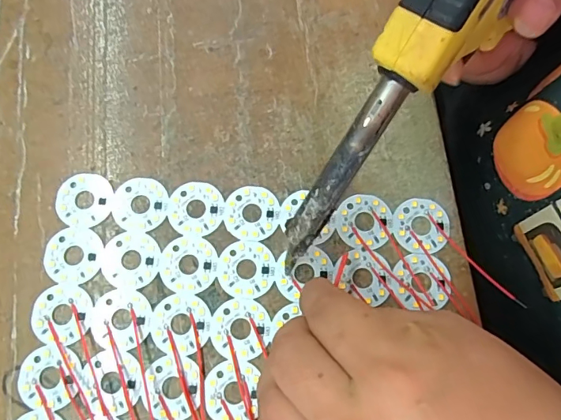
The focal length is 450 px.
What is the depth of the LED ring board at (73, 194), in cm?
24.6
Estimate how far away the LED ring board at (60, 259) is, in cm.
23.9
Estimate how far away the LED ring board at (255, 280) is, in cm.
23.7
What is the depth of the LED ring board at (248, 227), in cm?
24.5
